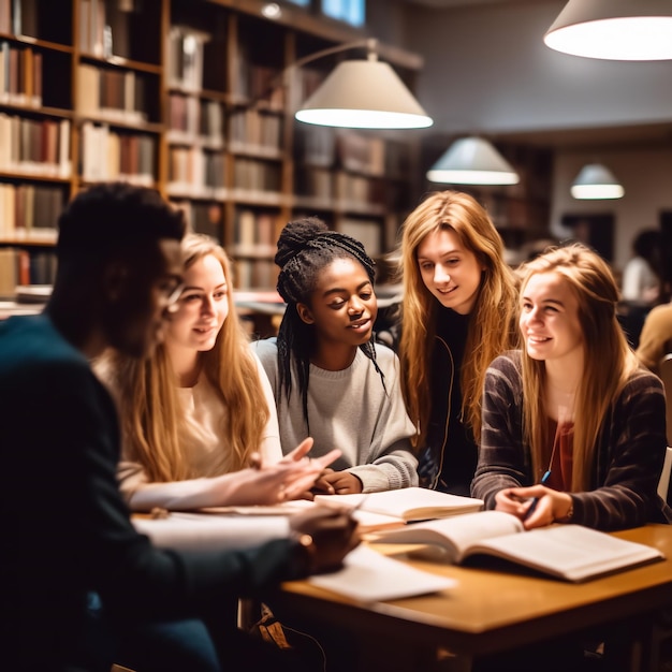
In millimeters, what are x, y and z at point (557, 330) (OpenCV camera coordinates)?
(458, -12, 2033)

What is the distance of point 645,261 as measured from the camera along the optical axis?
773 cm

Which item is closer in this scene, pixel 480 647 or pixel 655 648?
pixel 480 647

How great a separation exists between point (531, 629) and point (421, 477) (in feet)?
4.39

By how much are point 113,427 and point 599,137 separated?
7.76m

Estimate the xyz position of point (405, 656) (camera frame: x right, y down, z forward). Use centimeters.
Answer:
(11, 49, 150)

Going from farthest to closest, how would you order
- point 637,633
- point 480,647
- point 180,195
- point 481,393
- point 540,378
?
point 180,195 > point 481,393 > point 540,378 > point 637,633 > point 480,647

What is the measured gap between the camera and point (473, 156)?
247 inches

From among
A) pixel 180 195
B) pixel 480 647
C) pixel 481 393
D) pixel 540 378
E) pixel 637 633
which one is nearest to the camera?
pixel 480 647

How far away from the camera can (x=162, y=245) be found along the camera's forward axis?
147cm

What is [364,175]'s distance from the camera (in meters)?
8.13

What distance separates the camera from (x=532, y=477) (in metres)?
2.12

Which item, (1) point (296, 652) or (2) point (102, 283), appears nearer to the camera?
(2) point (102, 283)

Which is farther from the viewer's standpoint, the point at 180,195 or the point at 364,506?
the point at 180,195

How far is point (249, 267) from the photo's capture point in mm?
7098

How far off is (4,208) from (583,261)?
3.90 m

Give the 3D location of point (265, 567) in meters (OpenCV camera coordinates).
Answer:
(-0.10, 0.34, 1.44)

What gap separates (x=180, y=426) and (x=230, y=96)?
4940mm

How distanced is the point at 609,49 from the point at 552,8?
6152 mm

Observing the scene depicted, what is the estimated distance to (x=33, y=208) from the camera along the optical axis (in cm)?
535

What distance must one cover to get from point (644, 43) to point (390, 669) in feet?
5.50

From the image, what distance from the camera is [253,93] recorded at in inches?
273

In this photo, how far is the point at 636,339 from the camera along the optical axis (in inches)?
239
